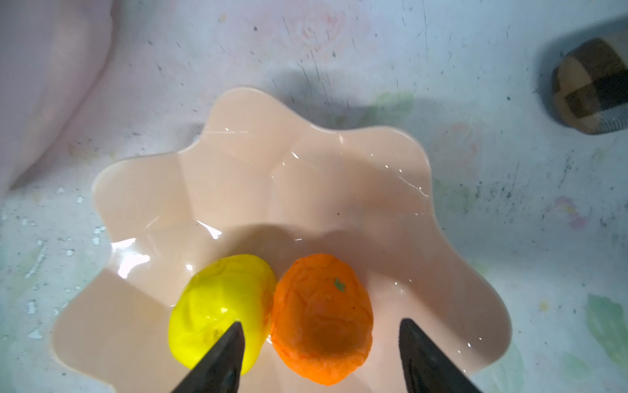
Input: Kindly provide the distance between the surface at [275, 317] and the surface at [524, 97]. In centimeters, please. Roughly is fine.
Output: It's about 24 cm.
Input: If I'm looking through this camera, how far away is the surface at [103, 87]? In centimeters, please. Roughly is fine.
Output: Roughly 21 cm.
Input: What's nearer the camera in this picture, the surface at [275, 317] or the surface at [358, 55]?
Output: The surface at [275, 317] is the nearer one.
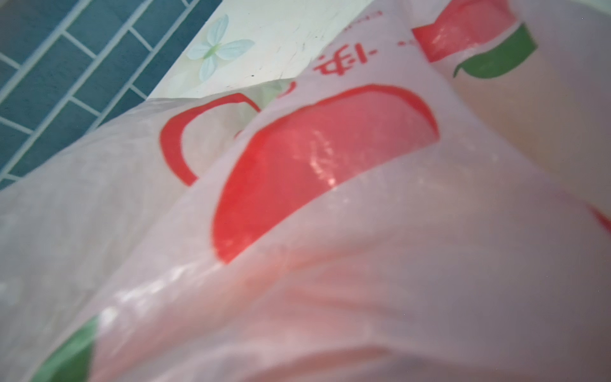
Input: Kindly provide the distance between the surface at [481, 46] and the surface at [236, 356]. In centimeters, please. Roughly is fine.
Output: It's about 18 cm.
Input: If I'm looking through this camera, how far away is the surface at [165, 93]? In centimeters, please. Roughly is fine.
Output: Roughly 32 cm.
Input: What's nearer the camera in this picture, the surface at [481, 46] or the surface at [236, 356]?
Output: The surface at [236, 356] is the nearer one.
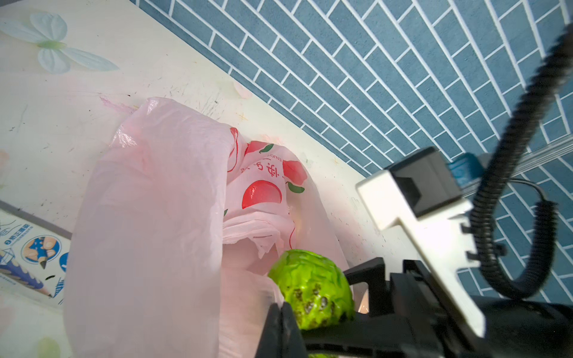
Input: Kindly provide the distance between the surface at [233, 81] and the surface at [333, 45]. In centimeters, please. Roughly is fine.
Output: It's about 25 cm.
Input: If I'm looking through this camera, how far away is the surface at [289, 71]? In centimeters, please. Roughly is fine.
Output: Roughly 51 cm.
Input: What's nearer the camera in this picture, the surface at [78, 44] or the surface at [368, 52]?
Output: The surface at [78, 44] is the nearer one.
